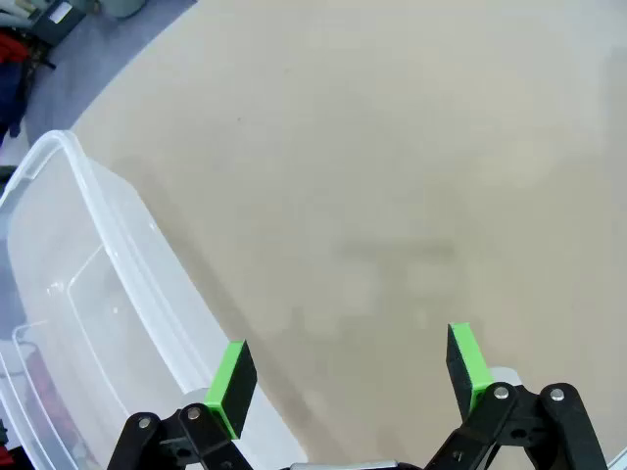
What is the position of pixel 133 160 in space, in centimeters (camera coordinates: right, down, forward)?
(-17.3, -7.7, 30.6)

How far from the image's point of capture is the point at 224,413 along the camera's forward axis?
101 mm

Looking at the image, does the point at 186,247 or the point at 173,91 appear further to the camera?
the point at 173,91

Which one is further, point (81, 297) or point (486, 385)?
point (81, 297)

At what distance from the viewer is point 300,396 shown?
0.25m

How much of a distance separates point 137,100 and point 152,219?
136 mm

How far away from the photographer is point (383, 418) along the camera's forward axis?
0.762 ft

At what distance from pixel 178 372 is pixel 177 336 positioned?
2.0cm

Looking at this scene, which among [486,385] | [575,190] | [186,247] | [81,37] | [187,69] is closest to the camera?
[486,385]

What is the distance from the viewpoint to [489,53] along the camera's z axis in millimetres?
243

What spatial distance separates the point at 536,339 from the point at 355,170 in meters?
0.18

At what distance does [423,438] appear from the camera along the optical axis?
0.22m

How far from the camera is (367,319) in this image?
0.24 m

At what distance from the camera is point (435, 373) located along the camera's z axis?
22.9cm

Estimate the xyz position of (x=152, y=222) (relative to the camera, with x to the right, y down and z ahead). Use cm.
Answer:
(-13.7, -1.5, 28.2)

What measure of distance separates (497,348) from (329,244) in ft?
0.47

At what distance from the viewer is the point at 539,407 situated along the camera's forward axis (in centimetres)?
8.0

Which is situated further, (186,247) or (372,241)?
(186,247)

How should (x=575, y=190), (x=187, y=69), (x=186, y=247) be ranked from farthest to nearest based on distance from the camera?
1. (x=187, y=69)
2. (x=186, y=247)
3. (x=575, y=190)

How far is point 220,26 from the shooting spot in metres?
0.30

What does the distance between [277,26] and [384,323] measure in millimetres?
273

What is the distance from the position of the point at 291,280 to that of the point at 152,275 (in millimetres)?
102

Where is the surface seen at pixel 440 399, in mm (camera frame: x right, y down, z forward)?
(90, 113, 225)
